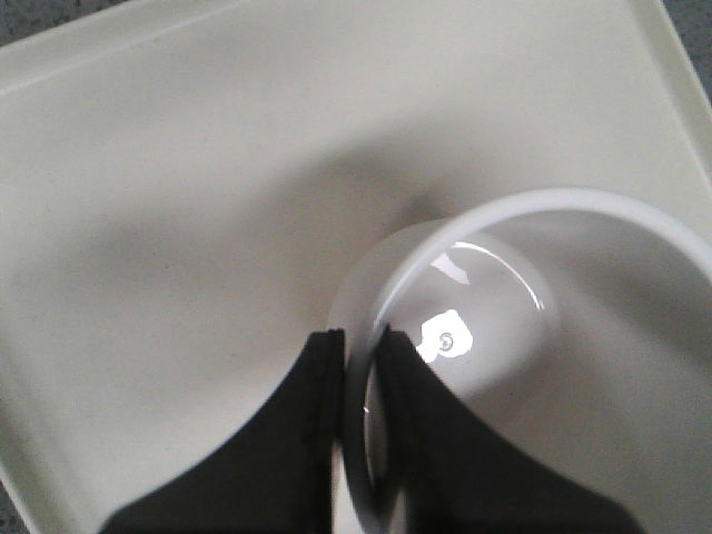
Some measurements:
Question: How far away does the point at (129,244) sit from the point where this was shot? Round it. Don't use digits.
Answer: nineteen centimetres

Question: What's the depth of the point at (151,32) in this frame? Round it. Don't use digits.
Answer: nineteen centimetres

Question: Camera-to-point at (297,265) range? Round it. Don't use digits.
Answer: twenty centimetres

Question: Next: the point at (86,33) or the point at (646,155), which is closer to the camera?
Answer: the point at (86,33)

